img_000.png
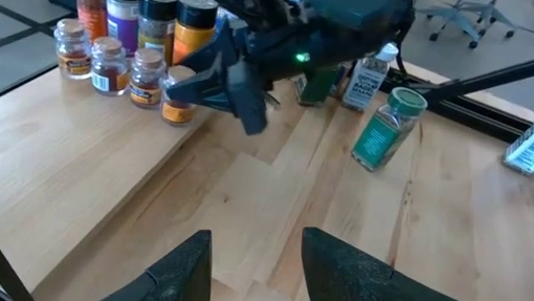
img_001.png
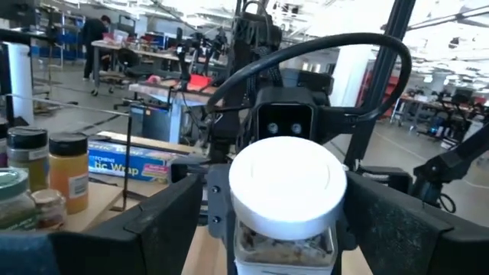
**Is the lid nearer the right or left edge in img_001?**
left

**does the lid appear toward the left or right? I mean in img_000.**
right

